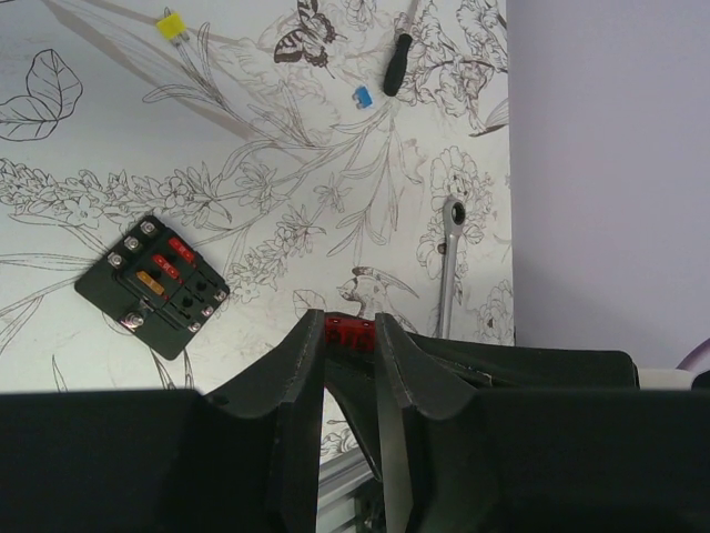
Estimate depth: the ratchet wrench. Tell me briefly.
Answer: Roughly 539 millimetres from the viewpoint.
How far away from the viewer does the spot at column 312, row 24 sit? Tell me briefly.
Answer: Around 398 millimetres.
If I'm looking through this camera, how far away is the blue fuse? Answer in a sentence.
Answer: It's roughly 441 millimetres from the lens.
